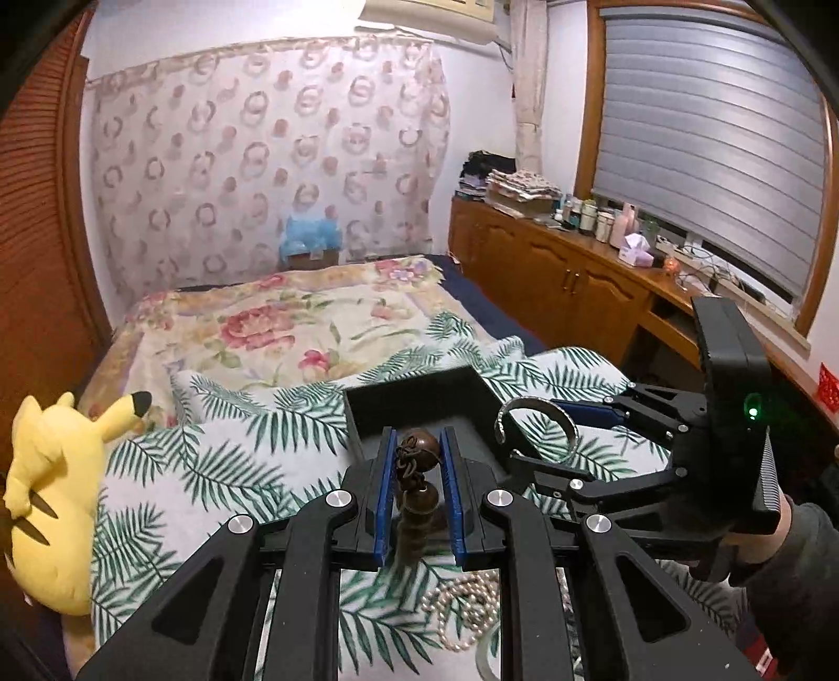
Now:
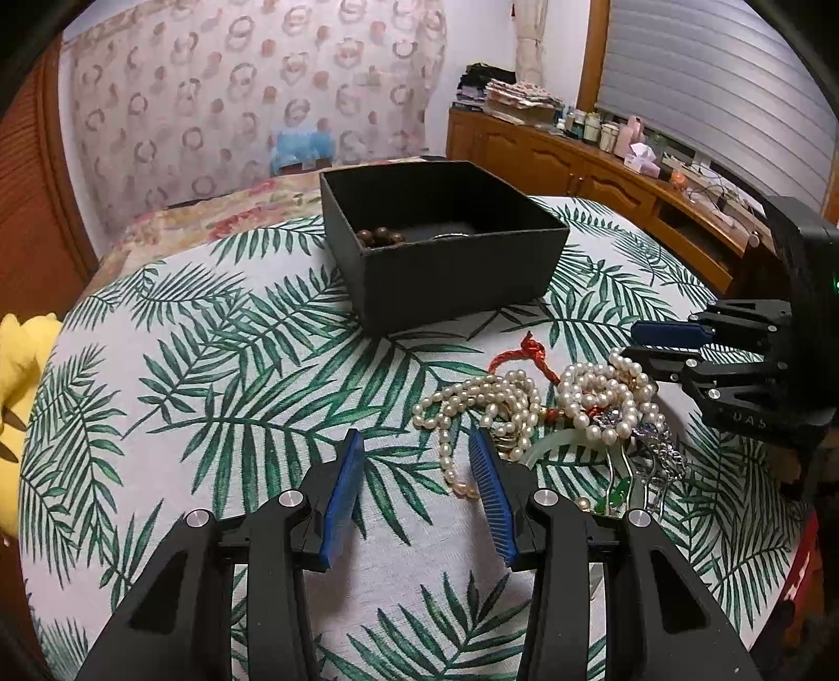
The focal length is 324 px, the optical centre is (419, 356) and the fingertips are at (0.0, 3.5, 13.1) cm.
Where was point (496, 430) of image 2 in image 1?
[473, 613]
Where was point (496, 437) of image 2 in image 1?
[473, 618]
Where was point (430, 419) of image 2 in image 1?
[432, 605]
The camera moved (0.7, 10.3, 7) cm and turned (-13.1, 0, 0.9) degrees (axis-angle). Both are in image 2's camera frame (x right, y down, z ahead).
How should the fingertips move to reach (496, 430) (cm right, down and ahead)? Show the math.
Match in image 1: (473, 613)
Lens distortion: too large to triangulate
Estimated depth: about 13.7 cm
Right of the camera: about 3.4 cm
Down from the camera: about 3.2 cm
From the fingertips = (right, down, depth) - fingertips = (3.4, 3.2, 13.7) - (0.0, 3.5, 13.1) = (3.4, -0.3, 0.6) cm
Between the fingers? maybe
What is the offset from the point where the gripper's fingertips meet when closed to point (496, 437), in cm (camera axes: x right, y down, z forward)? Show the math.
Match in image 1: (473, 618)
Lens distortion: too large to triangulate
Estimated depth: about 13.6 cm
Right of the camera: about 3.4 cm
Down from the camera: about 3.6 cm
From the fingertips = (right, down, depth) - fingertips = (3.4, 3.6, 13.6) - (0.0, 3.5, 13.1) = (3.4, 0.1, 0.5) cm
Between the fingers? maybe
